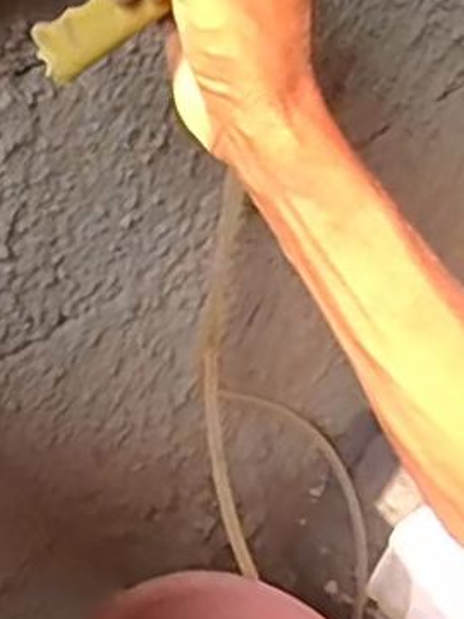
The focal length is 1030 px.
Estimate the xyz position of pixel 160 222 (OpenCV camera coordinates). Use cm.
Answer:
(-4.9, -6.0, 70.8)

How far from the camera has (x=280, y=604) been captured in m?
0.734

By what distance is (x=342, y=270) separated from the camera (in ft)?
1.348

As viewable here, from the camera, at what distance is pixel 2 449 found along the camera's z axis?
71.9 cm

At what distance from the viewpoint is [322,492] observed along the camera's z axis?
1039 mm

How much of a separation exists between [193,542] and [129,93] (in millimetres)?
503

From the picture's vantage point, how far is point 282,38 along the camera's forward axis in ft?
1.278

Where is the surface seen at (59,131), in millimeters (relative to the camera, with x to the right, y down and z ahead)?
(-100, -103, 588)

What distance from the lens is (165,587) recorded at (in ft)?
2.322

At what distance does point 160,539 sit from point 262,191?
614mm

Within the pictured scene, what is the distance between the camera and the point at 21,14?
0.518 m

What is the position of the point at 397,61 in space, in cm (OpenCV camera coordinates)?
(13.3, -20.0, 81.8)

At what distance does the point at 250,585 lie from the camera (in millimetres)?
731

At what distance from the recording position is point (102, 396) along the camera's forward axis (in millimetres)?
773
